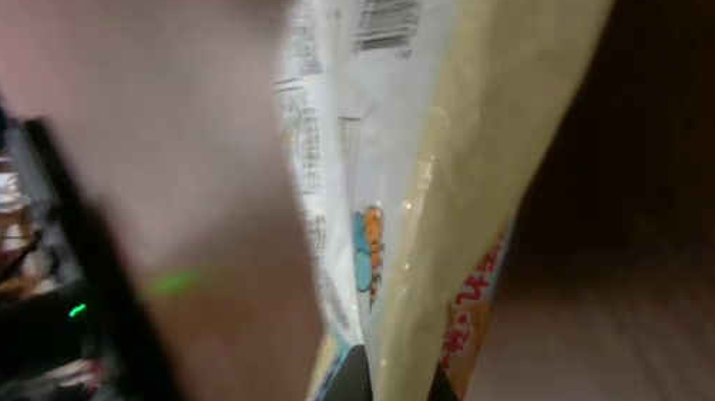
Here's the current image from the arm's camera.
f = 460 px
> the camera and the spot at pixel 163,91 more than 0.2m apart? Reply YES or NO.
YES
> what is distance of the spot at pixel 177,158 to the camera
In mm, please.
I'd estimate 304mm.
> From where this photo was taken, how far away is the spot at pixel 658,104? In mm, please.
It's about 127mm away.
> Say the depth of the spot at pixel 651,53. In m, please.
0.126m from the camera.
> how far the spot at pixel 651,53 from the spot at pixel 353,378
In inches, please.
Just about 4.8in.
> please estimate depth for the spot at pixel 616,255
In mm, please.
It's roughly 142mm from the lens.
